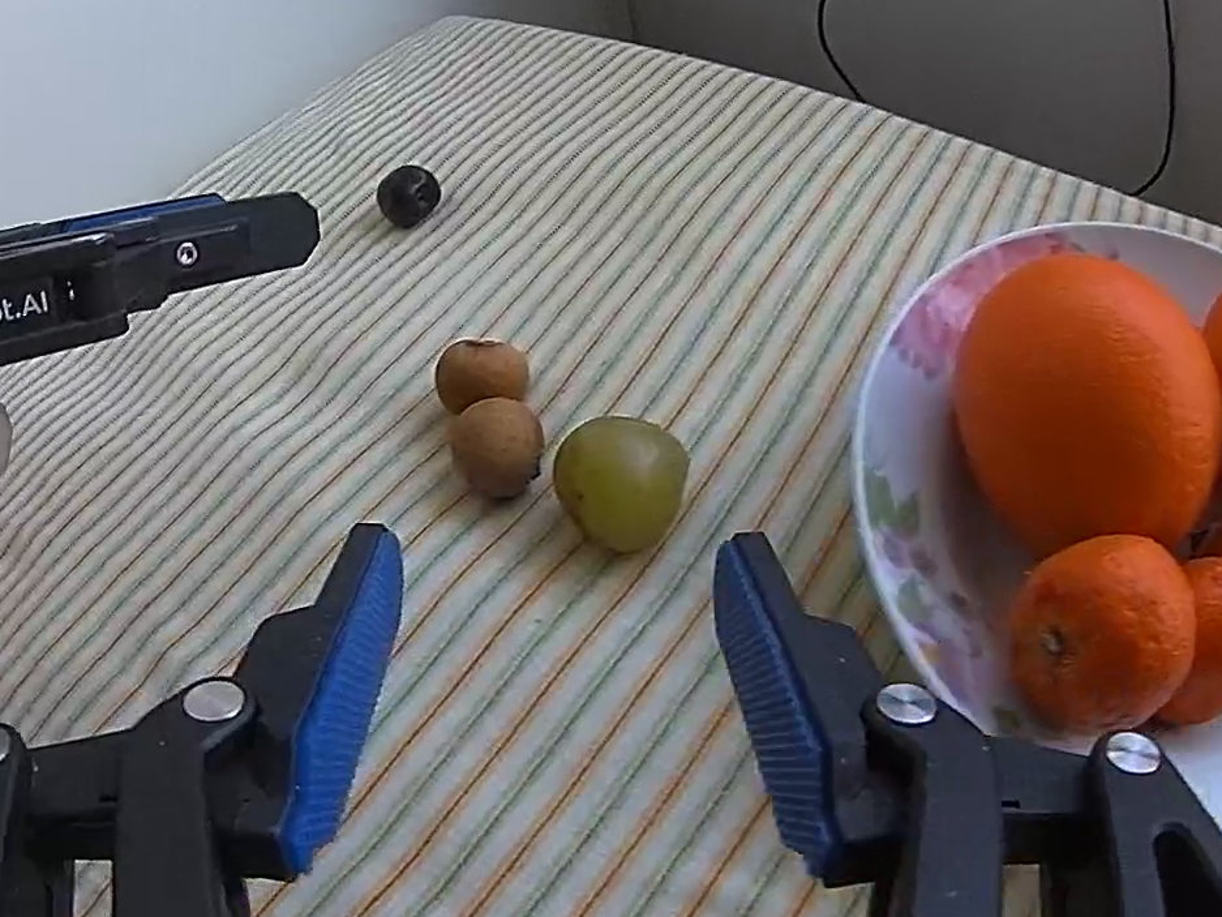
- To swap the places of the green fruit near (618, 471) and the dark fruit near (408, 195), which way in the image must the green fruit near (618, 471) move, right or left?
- left
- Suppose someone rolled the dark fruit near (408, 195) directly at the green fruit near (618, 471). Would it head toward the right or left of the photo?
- right
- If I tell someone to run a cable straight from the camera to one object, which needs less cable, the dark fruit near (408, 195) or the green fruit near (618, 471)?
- the green fruit
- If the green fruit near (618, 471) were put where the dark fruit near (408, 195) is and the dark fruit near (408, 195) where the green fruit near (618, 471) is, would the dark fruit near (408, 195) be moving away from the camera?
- no
